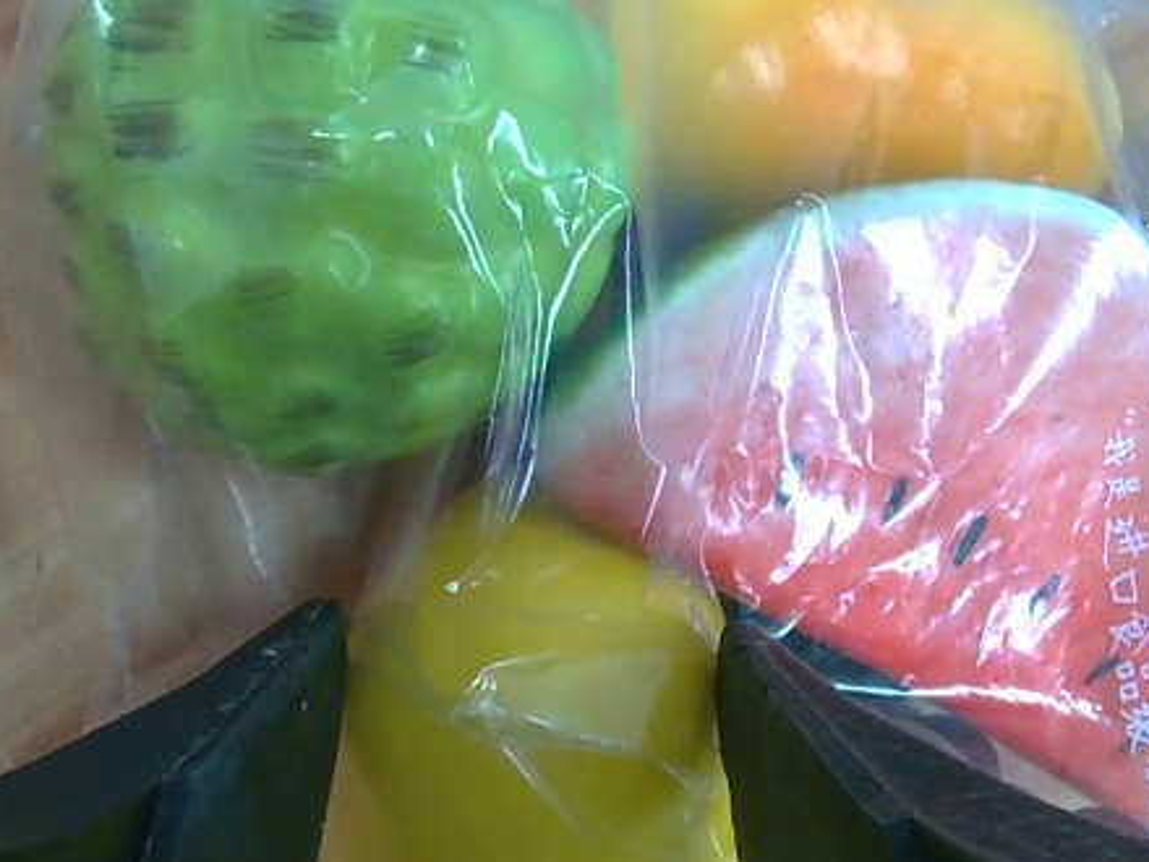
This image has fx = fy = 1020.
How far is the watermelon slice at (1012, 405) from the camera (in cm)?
14.5
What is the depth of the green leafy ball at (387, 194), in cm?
12.3
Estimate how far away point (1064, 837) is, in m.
0.072
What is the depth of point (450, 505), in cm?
13.7
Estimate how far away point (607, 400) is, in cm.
13.1
